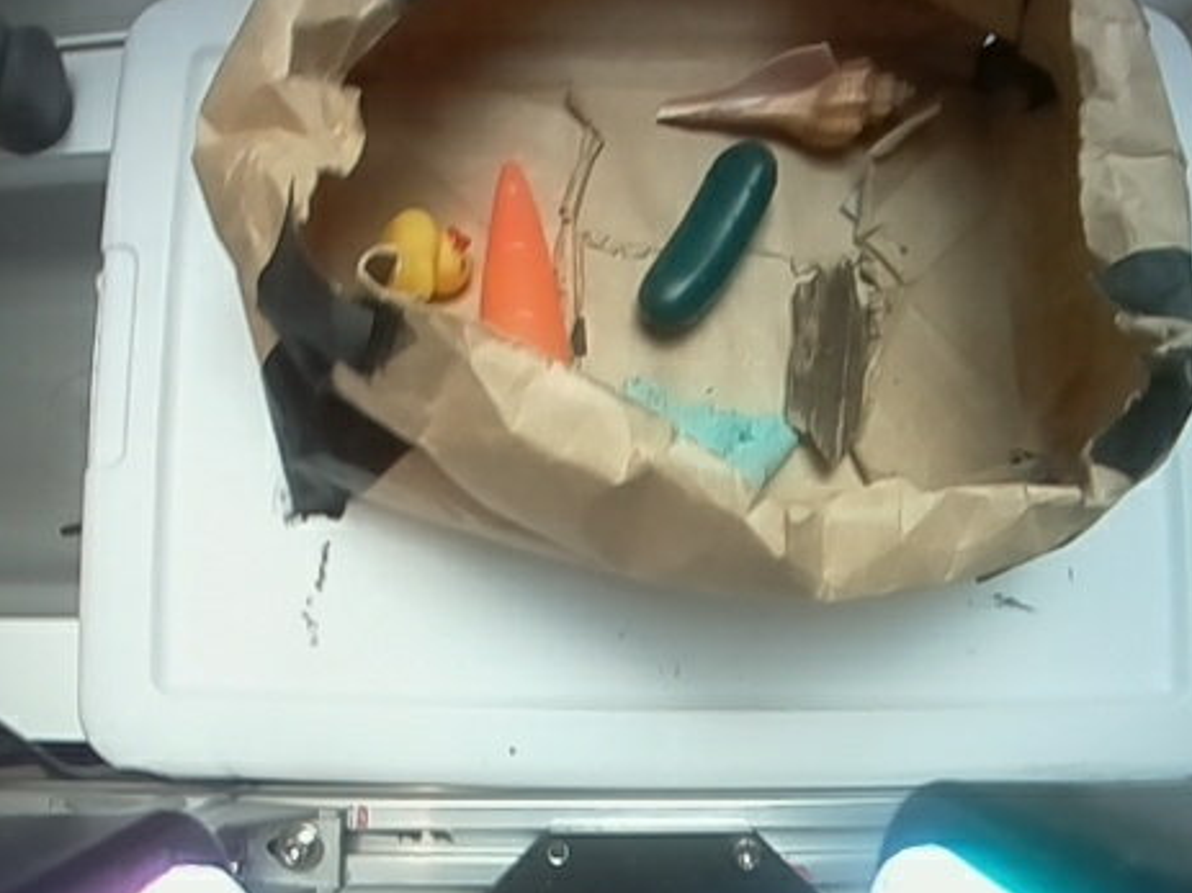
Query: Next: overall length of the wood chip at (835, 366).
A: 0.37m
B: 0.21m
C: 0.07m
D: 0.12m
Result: C: 0.07m
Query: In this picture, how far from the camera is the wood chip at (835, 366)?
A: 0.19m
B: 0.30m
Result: B: 0.30m
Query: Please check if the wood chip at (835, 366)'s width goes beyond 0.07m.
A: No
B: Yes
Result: A: No
